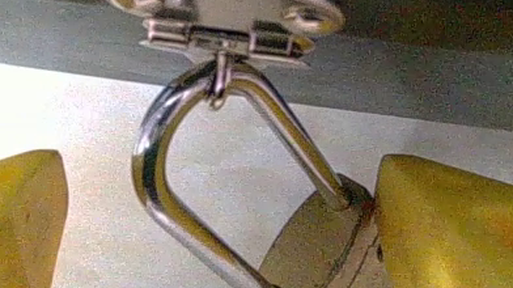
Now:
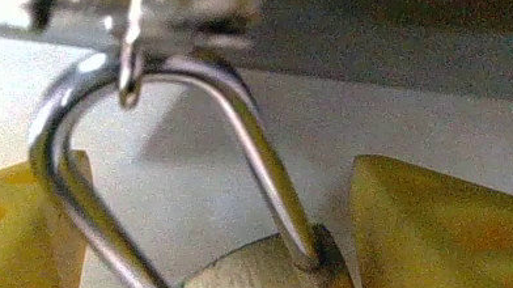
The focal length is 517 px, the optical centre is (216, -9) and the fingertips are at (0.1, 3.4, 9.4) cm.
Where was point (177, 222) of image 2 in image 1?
[240, 217]
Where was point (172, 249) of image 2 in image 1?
[243, 241]
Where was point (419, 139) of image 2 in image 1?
[441, 155]
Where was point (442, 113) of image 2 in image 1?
[462, 137]
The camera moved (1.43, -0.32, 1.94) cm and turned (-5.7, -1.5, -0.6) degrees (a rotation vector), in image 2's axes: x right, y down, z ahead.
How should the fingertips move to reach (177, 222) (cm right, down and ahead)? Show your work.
Same point in image 1: (240, 217)
Lens distortion: small
With the camera's turn undone = (240, 217) rotated by (5.7, 1.5, 0.6) degrees = (250, 159)
Parallax in x = 250 − 177 = 73 px
Pixels from centre = 250 − 216 = 34 px
Depth = (focal length × move right − pixels from centre × move ahead) / parallax = (517 × 1.43 − 34 × 1.94) / 73 = (739.31 − 65.96) / 73 = 673.35 / 73 = 9.2 cm
Right of the camera = (x − centre x) × depth / focal length = (177 − 216) × 9.2 / 517 = -0.7 cm
Down from the camera = (y − centre y) × depth / focal length = (222 − (-9)) × 9.2 / 517 = 4.1 cm
From the fingertips = (right, down, depth) − fingertips = (-0.7, 4.1, 9.2) − (0.1, 3.4, 9.4) = (-0.8, 0.7, -0.2) cm
Between the fingers? yes
